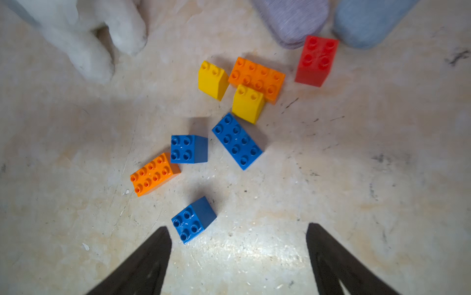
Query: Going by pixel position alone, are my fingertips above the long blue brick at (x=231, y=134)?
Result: no
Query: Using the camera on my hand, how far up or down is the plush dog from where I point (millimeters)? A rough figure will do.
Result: up 124
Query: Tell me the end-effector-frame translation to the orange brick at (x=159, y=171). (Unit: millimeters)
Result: left 107; down 43; forward 123
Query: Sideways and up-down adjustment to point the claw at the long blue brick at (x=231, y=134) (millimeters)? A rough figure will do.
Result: left 8; up 7
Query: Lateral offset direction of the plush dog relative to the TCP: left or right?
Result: left
